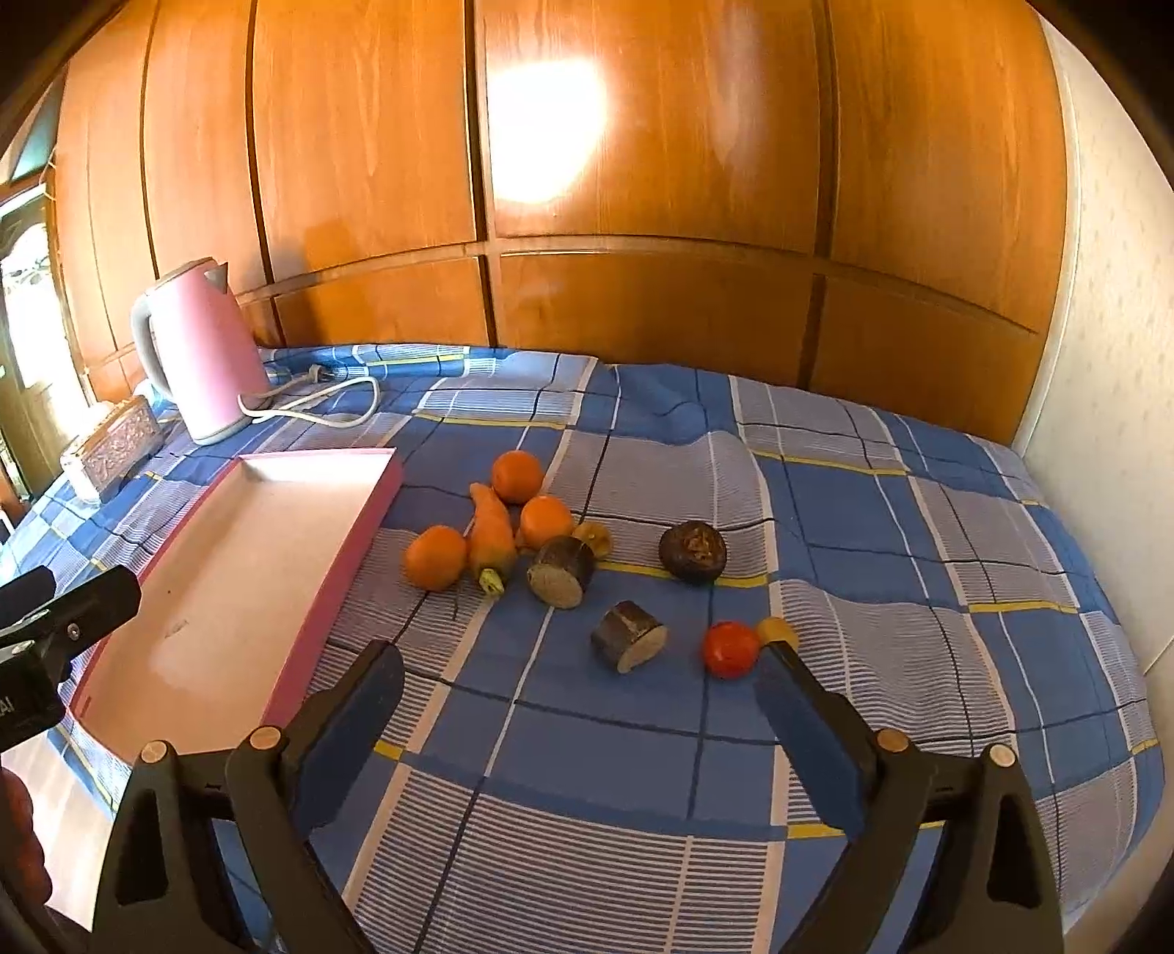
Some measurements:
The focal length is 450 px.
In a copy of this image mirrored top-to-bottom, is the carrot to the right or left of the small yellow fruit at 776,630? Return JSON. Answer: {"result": "left"}
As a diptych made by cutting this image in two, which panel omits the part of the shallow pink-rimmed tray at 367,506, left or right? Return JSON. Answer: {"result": "right"}
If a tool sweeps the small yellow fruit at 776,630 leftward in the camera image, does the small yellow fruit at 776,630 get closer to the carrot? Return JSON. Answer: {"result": "yes"}
